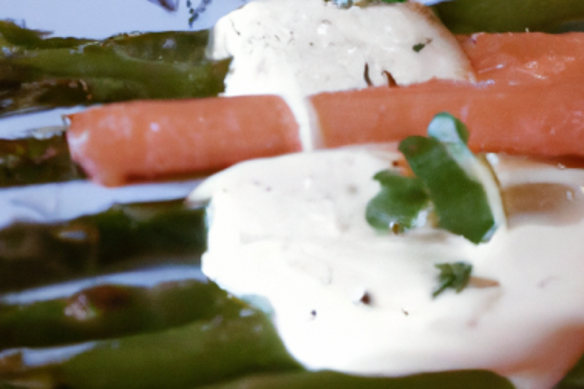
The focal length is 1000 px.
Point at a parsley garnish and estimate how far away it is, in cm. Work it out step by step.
Pixel: (439, 186)
Opposite edges: (370, 201), (498, 182)
Apparent size = √((498 - 370)² + (201 - 182)²) = 129 px
Real size ≈ 2.1 cm
Distance = focal length · real size / apparent size = 1000 · 2.1 / 129 = 16.3 cm
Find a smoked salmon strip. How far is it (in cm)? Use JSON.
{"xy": [405, 113], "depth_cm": 20.3}
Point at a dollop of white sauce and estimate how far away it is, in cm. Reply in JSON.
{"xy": [396, 277], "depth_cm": 16.6}
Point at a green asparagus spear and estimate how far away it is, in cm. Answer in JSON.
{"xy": [64, 318], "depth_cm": 17.4}
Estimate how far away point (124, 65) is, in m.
0.22
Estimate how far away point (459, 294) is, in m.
0.16
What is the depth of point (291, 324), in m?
0.17
